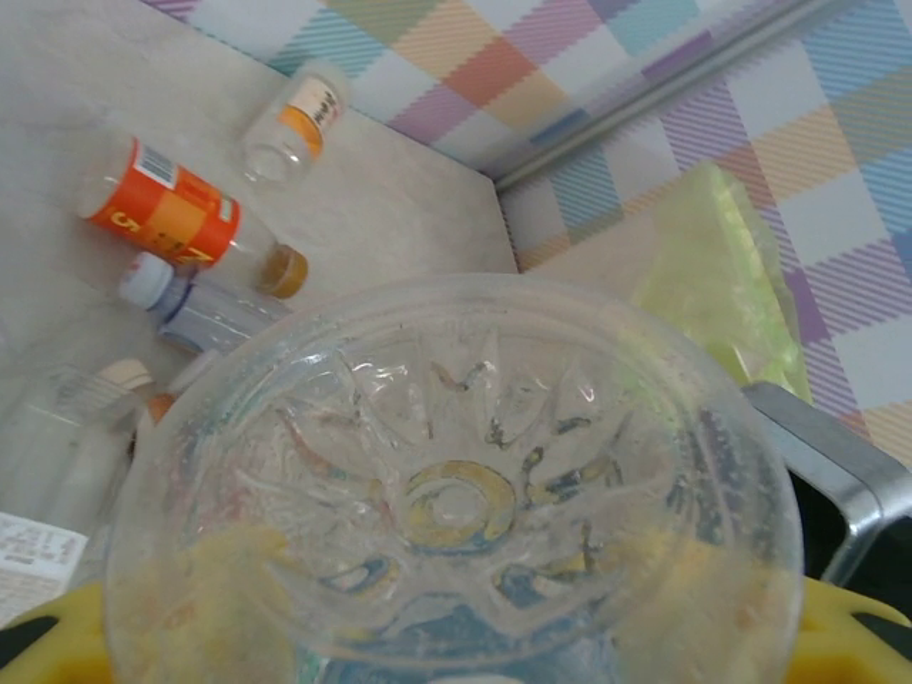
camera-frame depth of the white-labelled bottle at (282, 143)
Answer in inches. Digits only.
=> 17.5
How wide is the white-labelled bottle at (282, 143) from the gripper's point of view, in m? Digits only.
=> 0.054
